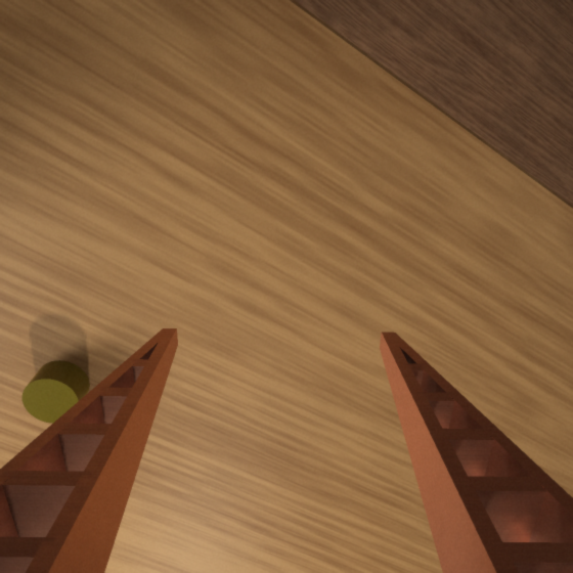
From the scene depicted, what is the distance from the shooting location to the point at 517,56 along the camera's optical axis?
117.0 centimetres

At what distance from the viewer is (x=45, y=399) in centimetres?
36.4

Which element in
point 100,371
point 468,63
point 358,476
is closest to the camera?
point 100,371

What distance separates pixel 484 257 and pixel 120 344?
298 mm

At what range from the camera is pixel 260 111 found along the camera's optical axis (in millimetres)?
310

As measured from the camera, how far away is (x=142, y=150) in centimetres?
31.7

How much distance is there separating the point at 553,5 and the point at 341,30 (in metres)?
0.52

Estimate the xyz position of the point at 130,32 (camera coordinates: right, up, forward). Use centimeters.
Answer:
(-9.7, 15.8, 28.8)

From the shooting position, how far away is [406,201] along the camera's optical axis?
1.116 feet

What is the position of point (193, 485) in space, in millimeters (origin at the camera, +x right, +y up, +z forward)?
(-88, -190, 443)

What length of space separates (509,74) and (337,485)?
116.1 cm

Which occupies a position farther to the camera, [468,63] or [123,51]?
[468,63]

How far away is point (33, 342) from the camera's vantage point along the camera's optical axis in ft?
1.22

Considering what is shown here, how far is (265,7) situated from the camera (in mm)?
286

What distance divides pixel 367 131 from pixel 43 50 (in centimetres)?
21.3

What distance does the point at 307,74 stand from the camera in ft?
0.99

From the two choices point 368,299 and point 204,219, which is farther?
point 368,299
